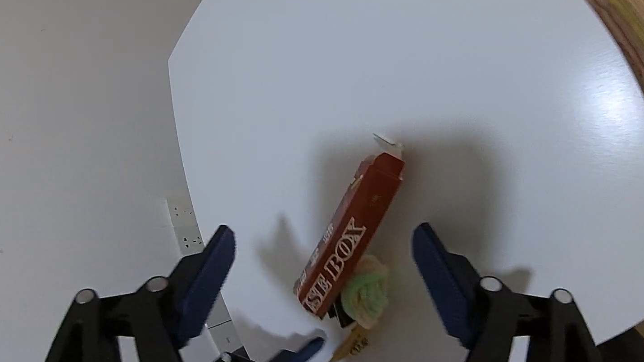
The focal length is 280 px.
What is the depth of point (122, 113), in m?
0.626
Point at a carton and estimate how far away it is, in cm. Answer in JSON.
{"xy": [354, 235], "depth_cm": 11.0}
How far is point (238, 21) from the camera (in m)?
0.200
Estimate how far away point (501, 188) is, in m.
0.092
